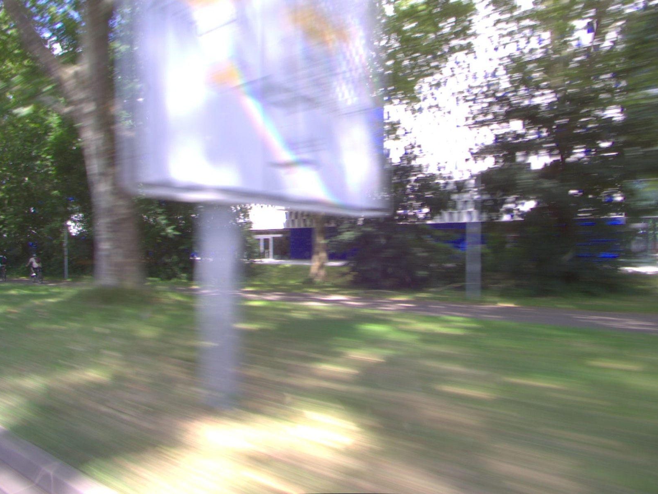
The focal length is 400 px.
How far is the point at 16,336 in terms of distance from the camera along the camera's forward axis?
619 centimetres

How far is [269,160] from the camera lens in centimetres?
396

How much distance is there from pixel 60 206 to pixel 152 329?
3154 cm

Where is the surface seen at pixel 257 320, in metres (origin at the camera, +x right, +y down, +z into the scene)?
(-1.24, 1.23, 7.08)

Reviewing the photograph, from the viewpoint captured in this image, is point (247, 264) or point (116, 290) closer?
point (116, 290)

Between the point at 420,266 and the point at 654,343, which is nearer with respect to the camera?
the point at 654,343

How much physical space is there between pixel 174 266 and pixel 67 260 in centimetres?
859

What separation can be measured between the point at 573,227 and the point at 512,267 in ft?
9.77

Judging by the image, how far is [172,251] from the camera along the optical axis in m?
26.9

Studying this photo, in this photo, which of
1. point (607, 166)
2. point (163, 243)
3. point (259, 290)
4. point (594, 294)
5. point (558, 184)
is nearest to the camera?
point (607, 166)

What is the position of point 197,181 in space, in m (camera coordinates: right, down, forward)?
(-1.07, -0.51, 3.35)

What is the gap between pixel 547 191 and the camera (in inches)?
521

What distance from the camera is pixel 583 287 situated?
1363 cm

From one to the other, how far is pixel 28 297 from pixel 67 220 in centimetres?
2150

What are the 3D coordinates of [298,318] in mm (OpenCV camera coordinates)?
(-545, 1258, 7372)

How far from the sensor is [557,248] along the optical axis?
553 inches

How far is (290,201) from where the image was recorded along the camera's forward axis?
4.19 metres

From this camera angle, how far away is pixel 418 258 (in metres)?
17.3

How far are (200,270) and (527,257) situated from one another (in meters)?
19.5

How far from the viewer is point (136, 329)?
6.44m

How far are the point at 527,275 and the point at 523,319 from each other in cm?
495

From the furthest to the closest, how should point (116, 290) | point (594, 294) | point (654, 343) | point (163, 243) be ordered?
point (163, 243), point (594, 294), point (116, 290), point (654, 343)

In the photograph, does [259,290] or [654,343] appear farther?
[259,290]
